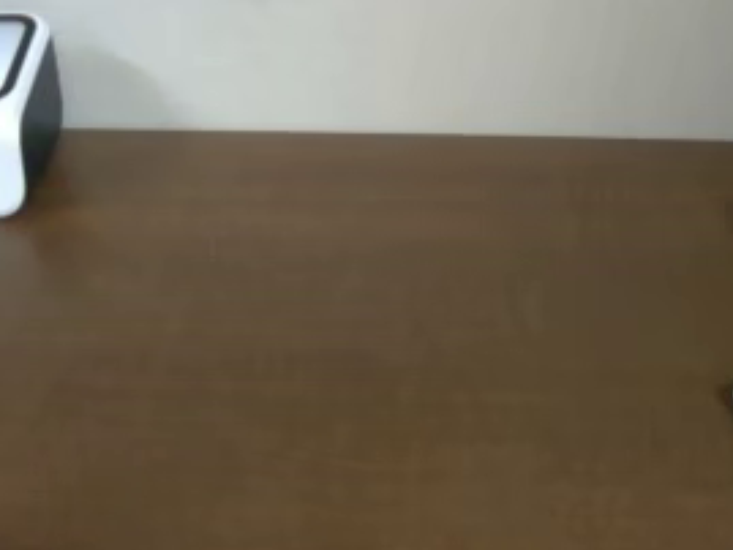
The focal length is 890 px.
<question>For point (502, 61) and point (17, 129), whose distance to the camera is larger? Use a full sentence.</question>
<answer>Out of point (502, 61) and point (17, 129), the one further from the camera is point (502, 61).</answer>
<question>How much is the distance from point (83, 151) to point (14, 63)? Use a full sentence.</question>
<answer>A string stretched from point (83, 151) to point (14, 63) would measure 3.4 inches.</answer>
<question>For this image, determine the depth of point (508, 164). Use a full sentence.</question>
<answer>Looking through the camera, point (508, 164) is about 23.4 inches away.</answer>
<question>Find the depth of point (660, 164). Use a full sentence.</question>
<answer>From the lens, point (660, 164) is about 23.5 inches away.</answer>
